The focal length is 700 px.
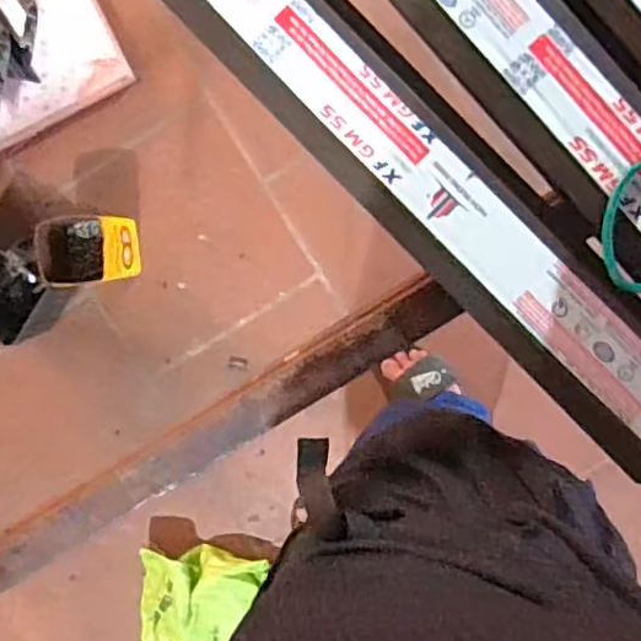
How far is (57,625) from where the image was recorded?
1.482 m

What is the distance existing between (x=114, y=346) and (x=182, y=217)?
28.3 cm

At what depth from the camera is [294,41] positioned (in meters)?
0.428

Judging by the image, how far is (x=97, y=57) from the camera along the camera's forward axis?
126.8 cm

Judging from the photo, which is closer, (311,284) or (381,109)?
(381,109)

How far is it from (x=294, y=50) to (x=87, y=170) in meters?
1.021

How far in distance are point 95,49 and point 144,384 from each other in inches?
24.88

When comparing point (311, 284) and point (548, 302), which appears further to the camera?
point (311, 284)

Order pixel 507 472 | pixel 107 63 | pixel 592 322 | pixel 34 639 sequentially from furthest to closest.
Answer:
pixel 34 639 > pixel 107 63 > pixel 507 472 > pixel 592 322

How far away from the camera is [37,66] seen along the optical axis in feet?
4.155

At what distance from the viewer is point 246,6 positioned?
432mm

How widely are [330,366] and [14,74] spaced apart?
104.7 cm

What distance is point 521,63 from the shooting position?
41.3 cm

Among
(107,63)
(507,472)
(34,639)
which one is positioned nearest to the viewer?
(507,472)

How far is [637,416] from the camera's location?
427mm

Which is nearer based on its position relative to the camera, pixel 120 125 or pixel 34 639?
pixel 120 125

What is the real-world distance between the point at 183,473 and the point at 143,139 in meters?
0.969

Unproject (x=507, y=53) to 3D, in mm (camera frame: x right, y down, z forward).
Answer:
(115, -163, 414)

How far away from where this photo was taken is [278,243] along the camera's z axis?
1323 mm

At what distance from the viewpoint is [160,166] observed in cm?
133.8

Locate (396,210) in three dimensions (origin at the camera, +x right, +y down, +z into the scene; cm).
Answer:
(4.9, -7.1, 44.0)

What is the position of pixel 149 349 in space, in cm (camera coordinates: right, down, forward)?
(-33.1, 5.4, 138.0)

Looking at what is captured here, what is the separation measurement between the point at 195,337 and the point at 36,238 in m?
0.334
